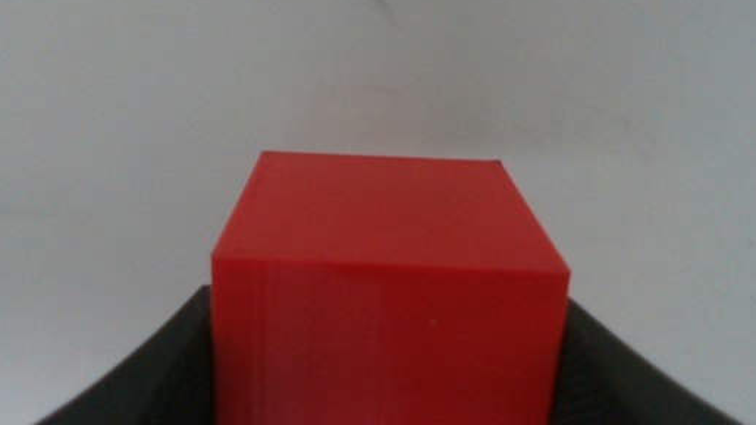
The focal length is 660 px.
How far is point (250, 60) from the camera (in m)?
0.173
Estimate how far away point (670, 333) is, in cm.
20.2
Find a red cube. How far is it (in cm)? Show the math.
Pixel: (389, 270)
Edges: (212, 288), (565, 288)
Span in pixels = 565 − 212 = 353 px
True span ≈ 5.1 cm
Depth = focal length × true span ÷ span in pixels = 660 × 5.1 ÷ 353 = 9.5 cm
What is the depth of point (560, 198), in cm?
18.7
